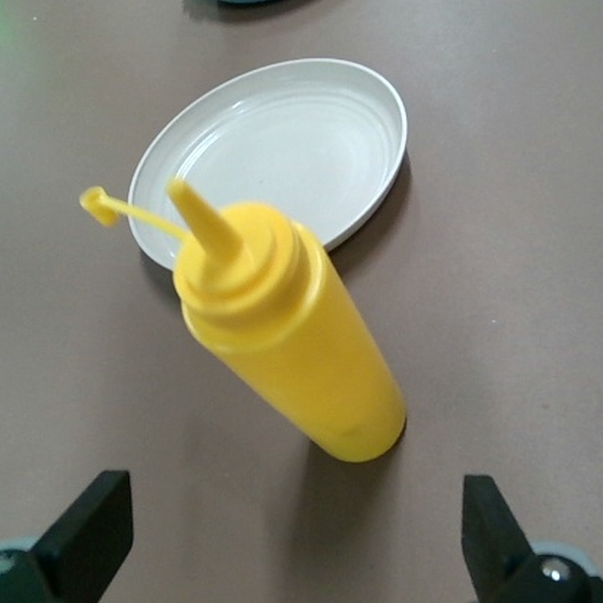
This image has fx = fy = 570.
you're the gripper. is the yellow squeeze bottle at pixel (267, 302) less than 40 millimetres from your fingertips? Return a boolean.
False
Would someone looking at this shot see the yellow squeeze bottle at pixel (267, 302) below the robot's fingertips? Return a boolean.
False
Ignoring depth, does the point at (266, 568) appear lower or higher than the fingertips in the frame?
Lower
